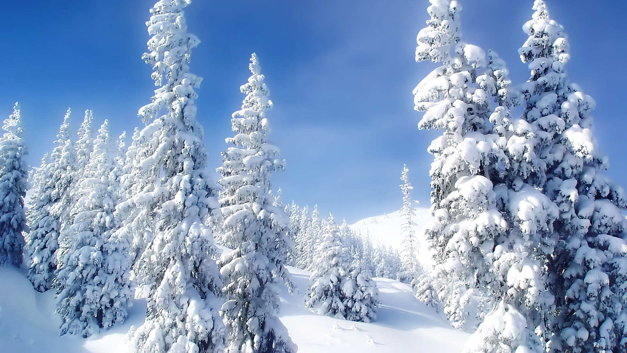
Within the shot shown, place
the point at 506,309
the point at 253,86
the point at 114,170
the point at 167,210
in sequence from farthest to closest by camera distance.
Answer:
the point at 114,170 > the point at 253,86 > the point at 167,210 > the point at 506,309

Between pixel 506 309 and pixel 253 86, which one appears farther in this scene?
pixel 253 86

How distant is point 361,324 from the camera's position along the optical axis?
32.6 m

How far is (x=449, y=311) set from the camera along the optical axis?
12.5 meters

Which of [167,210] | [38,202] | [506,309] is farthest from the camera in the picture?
[38,202]

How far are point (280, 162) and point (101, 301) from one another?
22.2m

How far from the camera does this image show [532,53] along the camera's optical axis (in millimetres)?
14422

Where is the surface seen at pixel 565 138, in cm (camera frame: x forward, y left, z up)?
(1279, -931, 142)

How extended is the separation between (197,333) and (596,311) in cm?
1453

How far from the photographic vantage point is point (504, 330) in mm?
10758

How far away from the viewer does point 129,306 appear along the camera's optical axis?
101 ft

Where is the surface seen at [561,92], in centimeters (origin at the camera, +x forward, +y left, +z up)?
(1345, -961, 324)

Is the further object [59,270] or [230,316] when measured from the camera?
[59,270]

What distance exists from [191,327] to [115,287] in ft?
65.1

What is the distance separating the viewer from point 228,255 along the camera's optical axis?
17328mm

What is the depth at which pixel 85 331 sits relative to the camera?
91.5ft

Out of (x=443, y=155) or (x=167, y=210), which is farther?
(x=167, y=210)

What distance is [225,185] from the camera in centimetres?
1784

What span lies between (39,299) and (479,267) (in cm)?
3857

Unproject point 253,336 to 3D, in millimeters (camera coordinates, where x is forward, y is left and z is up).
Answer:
(16750, 2897, -7729)

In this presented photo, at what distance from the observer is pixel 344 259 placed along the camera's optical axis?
36.6 metres

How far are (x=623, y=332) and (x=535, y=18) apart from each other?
12120mm

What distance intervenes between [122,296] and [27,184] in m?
17.8
